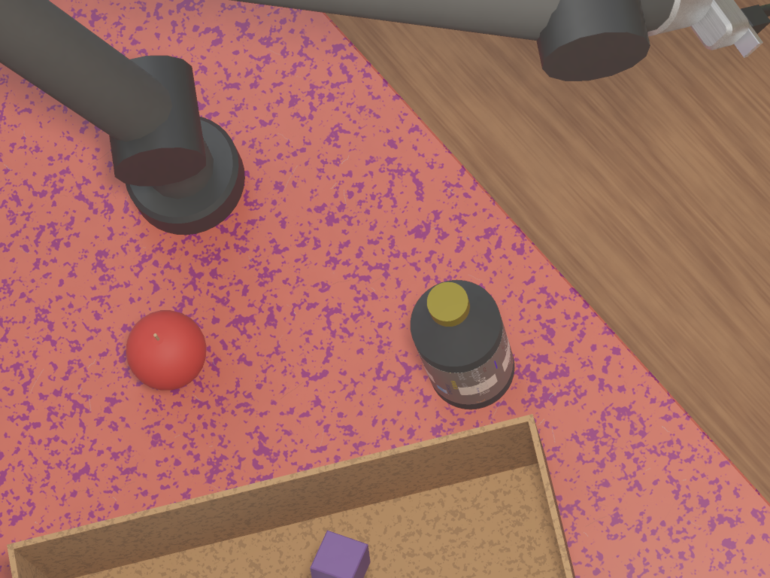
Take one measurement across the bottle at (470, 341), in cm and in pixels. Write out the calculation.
Actual size ≈ 6.6 cm
Edges: (422, 361), (504, 328)
Apparent size = √((504 - 422)² + (361 - 328)²) = 88 px
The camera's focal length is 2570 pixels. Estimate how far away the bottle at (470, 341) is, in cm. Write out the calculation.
Distance from the camera = focal length × actual size / apparent size = 2570 × 6.6 / 88 = 192.8 cm
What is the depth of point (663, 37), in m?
2.826
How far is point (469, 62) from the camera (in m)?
2.848
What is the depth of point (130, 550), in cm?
196.9
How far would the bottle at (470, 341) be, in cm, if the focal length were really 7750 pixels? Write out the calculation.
Distance from the camera = focal length × actual size / apparent size = 7750 × 6.6 / 88 = 581.2 cm
